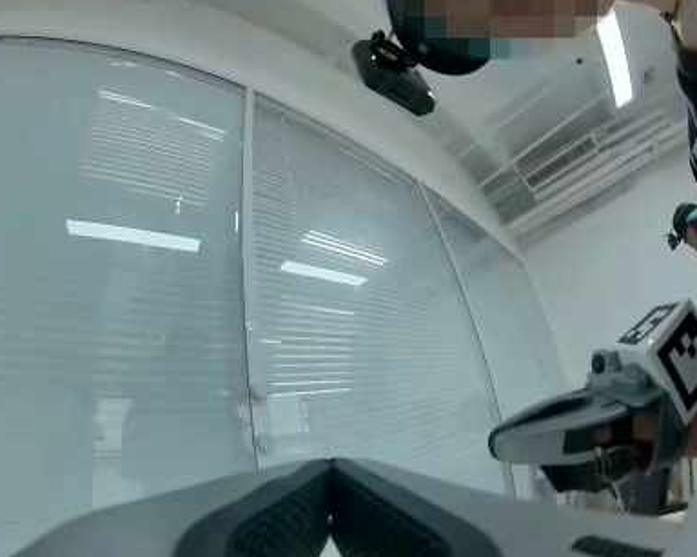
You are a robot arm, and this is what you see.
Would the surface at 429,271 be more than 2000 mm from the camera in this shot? No
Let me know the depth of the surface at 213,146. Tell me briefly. The surface at 213,146 sits 672 mm from the camera.
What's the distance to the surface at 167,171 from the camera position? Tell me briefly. Along the camera's viewing axis, the surface at 167,171 is 546 mm out.
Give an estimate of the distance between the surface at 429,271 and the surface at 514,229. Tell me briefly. Measured in 3D, the distance from the surface at 429,271 to the surface at 514,229 is 2213 mm.
